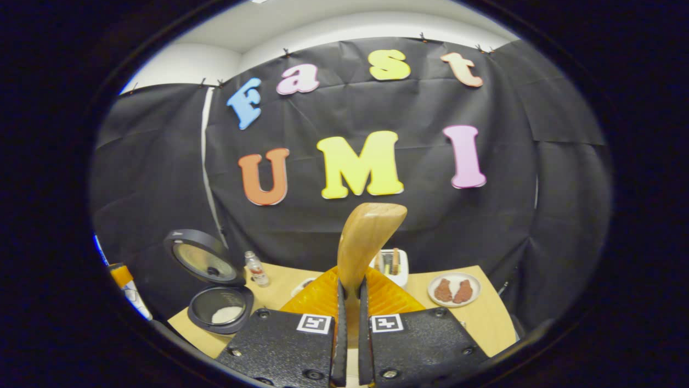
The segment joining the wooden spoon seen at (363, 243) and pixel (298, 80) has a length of 103.2cm.
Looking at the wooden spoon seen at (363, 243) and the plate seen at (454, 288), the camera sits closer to the wooden spoon.
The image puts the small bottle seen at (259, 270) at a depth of 57.8cm.
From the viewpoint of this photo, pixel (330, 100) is 75.3cm away.
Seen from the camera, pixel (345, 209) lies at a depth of 78.8cm.
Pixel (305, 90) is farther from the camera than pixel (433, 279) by 22.0cm.
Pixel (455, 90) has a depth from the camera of 60.4cm.
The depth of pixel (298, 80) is 75.7cm.
